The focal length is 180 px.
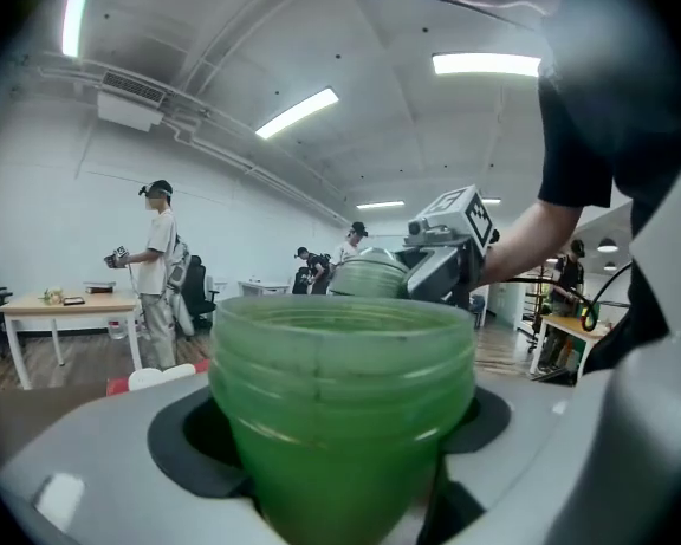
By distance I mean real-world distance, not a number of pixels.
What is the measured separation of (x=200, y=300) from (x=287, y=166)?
11.118 ft

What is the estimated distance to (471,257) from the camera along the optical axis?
164 mm

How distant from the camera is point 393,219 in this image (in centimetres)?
537.9

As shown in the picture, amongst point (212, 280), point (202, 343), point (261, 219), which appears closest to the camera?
point (202, 343)

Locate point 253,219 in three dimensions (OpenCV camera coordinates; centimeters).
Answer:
(-175.1, -108.8, 333.1)

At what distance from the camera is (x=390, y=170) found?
13.314 ft

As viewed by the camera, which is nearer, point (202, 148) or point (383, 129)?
point (202, 148)

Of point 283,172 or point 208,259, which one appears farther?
point 283,172

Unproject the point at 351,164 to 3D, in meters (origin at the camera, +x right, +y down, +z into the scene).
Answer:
(0.272, -2.630, 3.984)

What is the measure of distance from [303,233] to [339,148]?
225.8cm

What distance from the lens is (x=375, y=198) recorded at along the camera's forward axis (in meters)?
5.466

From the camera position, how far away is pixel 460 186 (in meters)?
3.990

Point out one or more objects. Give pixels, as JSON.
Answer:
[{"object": "cup", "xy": [343, 406]}]

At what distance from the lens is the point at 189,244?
7.656 ft

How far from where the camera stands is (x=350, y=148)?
3360 mm

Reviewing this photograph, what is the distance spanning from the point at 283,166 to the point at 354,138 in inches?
66.25

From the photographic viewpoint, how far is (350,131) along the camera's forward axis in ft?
9.342

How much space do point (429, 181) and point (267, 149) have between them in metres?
3.920
